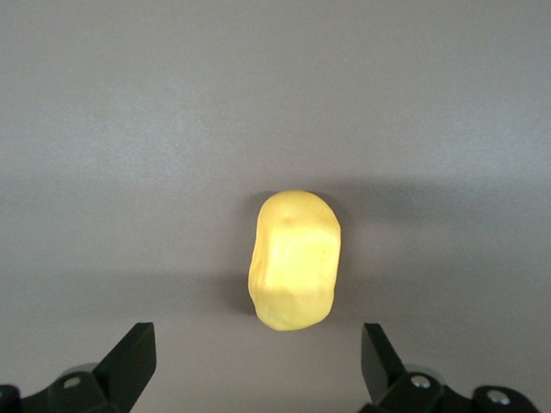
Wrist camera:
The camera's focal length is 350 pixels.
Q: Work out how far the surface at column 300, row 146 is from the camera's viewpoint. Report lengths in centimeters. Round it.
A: Approx. 25cm.
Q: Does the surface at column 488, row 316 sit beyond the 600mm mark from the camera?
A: No.
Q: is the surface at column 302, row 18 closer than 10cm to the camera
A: No.
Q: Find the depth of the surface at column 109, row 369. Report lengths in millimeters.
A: Approx. 115mm.
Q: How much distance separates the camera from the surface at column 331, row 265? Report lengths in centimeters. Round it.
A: Approx. 21cm.
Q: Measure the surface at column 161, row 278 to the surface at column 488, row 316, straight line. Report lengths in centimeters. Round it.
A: Approx. 24cm.
